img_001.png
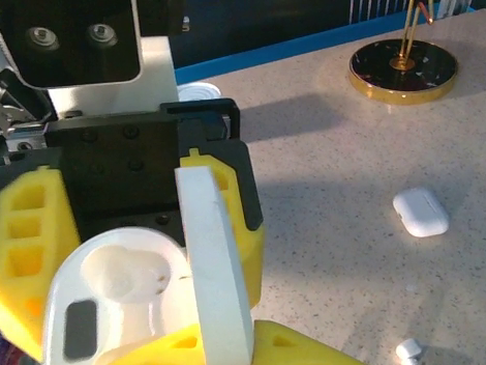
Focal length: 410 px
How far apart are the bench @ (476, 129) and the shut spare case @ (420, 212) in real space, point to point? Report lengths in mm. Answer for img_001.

190mm.

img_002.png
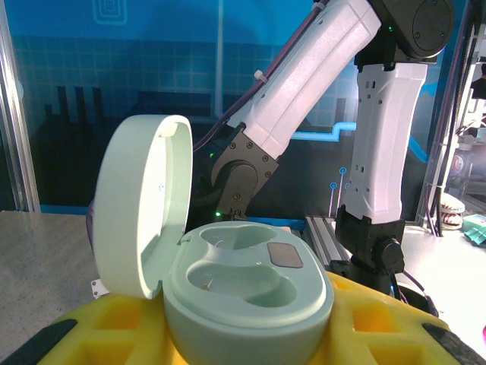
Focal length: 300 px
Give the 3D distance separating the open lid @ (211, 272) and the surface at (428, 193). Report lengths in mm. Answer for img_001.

420mm.

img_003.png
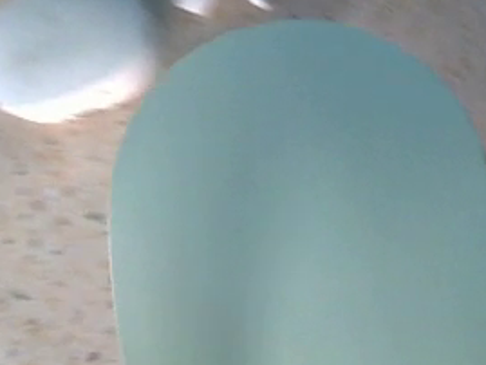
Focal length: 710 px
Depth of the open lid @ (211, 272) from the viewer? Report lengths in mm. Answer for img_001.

79mm.

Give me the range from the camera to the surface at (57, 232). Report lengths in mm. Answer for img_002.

628mm.

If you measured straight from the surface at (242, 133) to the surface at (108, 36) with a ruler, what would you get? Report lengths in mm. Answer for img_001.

460mm.

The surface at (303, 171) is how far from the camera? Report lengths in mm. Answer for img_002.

725mm.

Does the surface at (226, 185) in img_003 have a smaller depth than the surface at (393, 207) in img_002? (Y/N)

Y.

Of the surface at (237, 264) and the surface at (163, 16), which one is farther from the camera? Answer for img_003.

The surface at (163, 16).

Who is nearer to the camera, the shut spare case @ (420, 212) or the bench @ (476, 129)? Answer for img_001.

The shut spare case.

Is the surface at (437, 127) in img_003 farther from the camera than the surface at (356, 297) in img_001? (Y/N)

N.

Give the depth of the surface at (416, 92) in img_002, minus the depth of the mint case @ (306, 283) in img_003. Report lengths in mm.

268mm.

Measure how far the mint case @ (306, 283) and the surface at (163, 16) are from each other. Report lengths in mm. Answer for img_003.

197mm.

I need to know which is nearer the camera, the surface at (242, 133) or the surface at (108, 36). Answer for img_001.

The surface at (108, 36).

